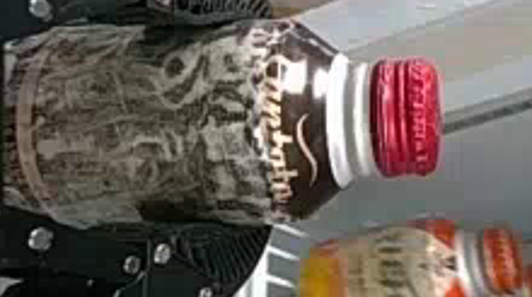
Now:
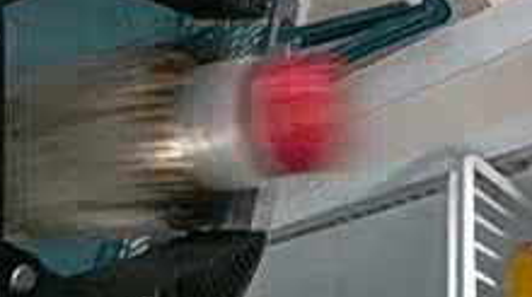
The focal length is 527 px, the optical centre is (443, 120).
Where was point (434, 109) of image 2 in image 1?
hidden
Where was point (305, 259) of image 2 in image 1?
hidden
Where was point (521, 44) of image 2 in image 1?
hidden
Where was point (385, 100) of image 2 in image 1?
hidden
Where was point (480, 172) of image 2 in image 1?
hidden
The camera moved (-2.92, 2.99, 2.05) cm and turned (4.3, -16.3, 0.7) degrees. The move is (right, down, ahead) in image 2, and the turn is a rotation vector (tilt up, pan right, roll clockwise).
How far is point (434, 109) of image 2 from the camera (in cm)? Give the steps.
Match in image 1: hidden, so can't triangulate
Depth ~ 30.1 cm
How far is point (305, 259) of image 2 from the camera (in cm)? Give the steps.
Match in image 1: hidden, so can't triangulate
Depth ~ 48.7 cm
